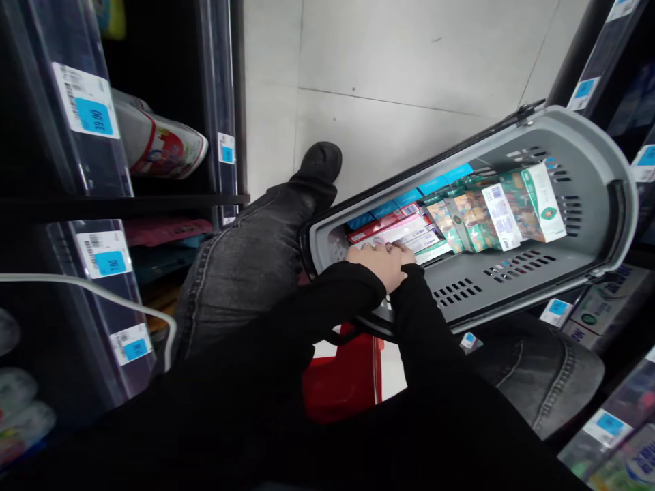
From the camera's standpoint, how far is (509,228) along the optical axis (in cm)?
41.0

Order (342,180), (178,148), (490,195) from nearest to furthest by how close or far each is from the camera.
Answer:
(490,195)
(178,148)
(342,180)

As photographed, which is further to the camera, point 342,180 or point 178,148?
point 342,180

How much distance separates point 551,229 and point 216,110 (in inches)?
29.89

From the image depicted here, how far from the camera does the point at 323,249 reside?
1.138 ft

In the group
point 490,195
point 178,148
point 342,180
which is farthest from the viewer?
point 342,180

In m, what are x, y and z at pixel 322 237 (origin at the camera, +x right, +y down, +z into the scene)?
(-0.006, -0.017, 0.338)

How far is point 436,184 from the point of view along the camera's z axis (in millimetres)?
426

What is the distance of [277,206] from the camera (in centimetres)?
34.4

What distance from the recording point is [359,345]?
41.8 cm

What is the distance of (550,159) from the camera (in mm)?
301

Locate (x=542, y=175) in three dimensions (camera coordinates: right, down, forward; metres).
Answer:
(0.367, -0.161, 0.314)

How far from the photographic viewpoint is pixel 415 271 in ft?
1.31

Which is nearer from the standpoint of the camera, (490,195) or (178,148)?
(490,195)

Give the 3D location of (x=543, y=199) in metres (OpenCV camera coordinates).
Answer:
(0.384, -0.110, 0.328)

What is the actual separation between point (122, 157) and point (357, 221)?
365 mm

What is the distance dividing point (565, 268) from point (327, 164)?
58.9 cm

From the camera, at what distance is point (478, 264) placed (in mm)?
474

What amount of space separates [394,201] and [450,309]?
316 mm

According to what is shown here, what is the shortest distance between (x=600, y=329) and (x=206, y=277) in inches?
26.92

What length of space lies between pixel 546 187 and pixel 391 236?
1.000 ft

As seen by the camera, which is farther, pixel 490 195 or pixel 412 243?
pixel 412 243

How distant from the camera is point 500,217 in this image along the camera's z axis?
402 mm
